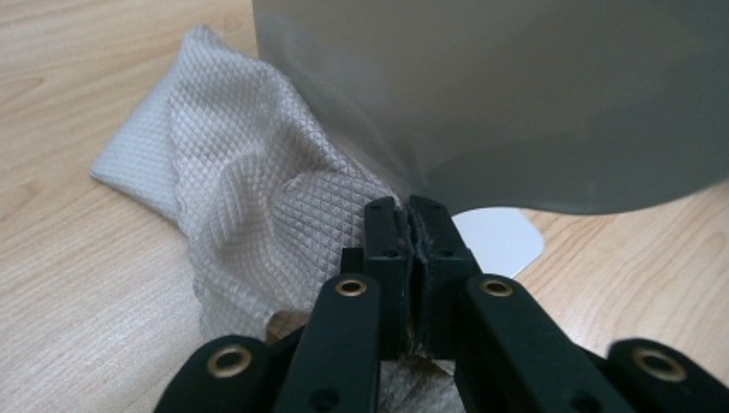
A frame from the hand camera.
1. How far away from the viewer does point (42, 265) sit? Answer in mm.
148 mm
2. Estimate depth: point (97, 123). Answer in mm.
183 mm
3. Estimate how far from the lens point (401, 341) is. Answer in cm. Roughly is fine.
8 cm
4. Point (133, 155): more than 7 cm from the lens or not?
yes
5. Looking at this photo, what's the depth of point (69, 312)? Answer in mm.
141 mm
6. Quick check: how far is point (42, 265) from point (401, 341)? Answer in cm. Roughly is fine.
15 cm
